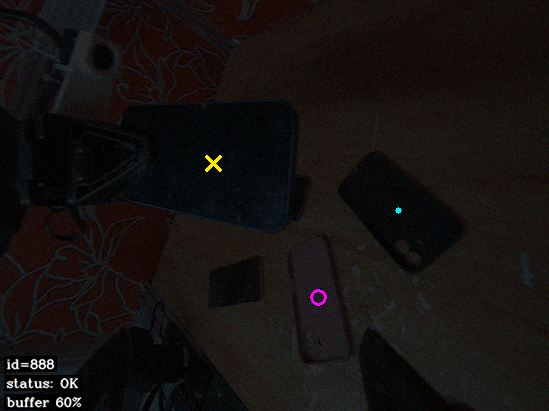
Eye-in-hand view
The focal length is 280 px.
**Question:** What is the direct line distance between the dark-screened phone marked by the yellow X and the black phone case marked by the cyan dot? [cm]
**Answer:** 26.9 centimeters.

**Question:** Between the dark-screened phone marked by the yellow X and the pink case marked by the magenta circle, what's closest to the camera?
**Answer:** The dark-screened phone.

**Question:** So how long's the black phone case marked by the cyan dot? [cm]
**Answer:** 15.0 centimeters.

